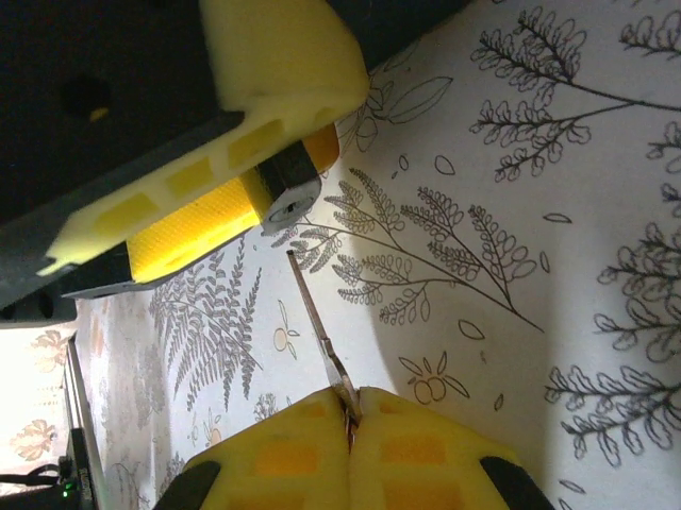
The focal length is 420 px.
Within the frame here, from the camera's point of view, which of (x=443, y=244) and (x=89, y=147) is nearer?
(x=89, y=147)

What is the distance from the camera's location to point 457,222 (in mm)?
90

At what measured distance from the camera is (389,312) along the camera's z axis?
4.05 inches

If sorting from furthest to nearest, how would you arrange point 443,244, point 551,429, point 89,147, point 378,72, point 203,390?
point 203,390 → point 378,72 → point 443,244 → point 551,429 → point 89,147

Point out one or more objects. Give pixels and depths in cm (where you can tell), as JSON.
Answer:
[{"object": "padlock", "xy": [285, 194], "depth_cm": 7.8}, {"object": "key", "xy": [319, 319]}]

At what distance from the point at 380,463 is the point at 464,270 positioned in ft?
0.14

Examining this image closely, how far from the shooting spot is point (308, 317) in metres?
0.13

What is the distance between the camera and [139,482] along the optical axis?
0.26 m

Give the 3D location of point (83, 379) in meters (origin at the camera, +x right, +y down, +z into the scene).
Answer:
(-0.295, 0.142, 0.466)

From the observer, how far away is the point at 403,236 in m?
0.10

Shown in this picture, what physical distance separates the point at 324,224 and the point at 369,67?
0.05m

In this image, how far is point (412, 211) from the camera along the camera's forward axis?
0.10m

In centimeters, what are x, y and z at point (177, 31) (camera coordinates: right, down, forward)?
(-2.1, -2.8, 5.2)

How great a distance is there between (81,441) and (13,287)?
46.9 cm

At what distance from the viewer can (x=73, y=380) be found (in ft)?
1.72

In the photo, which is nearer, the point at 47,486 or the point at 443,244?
the point at 443,244

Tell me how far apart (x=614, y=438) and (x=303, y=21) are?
0.08 metres

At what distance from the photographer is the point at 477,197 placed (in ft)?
0.28
